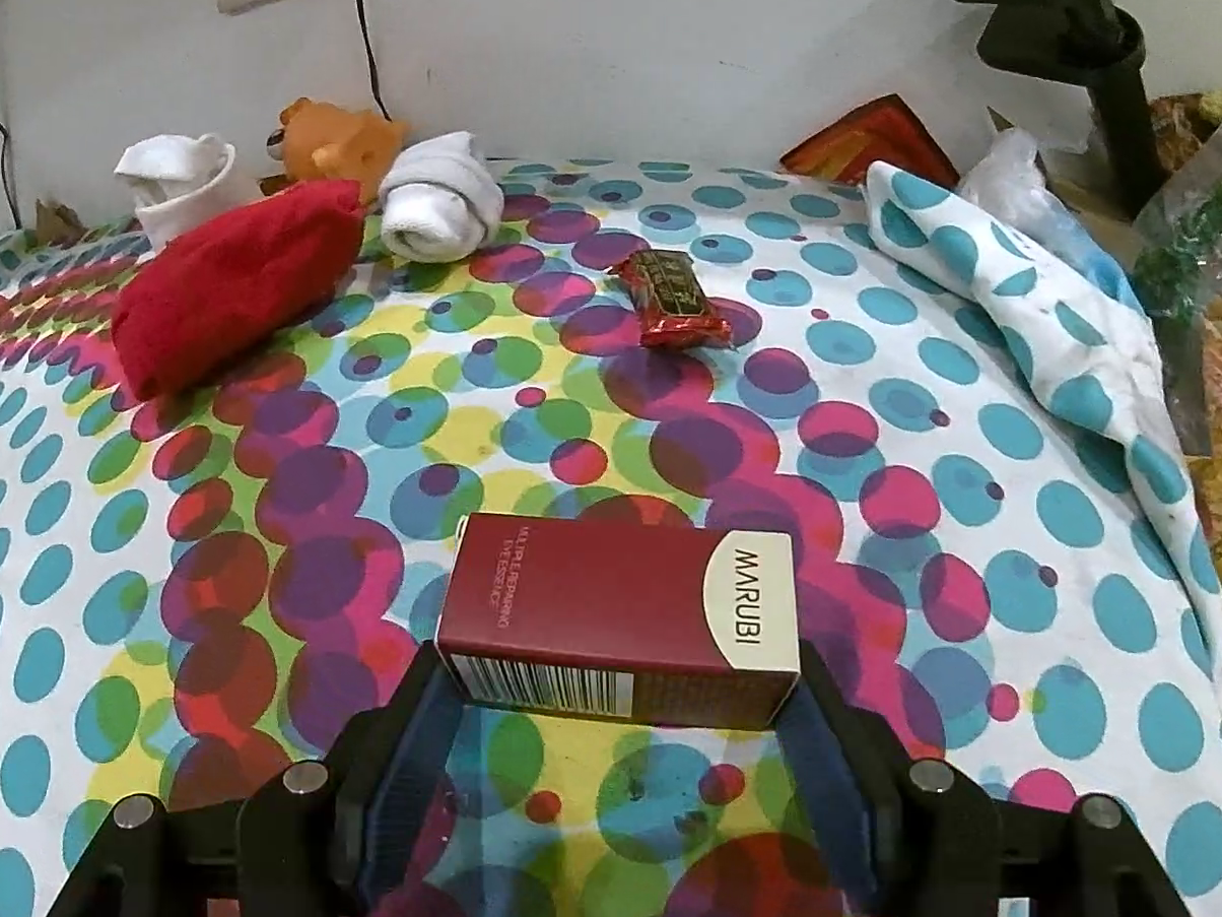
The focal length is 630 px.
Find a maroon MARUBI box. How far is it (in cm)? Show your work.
Location: (623, 613)
Endpoints: (443, 606), (799, 636)
Span in pixels = sqrt((799 - 443)^2 + (636 - 606)^2) = 357 px
Physical span ≈ 6.1 cm
Depth = focal length * physical span / span in pixels = 630 * 6.1 / 357 = 10.8 cm
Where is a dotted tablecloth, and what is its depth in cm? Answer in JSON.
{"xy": [973, 436], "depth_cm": 16.8}
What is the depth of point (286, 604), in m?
0.135
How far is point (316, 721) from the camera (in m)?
0.117
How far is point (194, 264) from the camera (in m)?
0.165
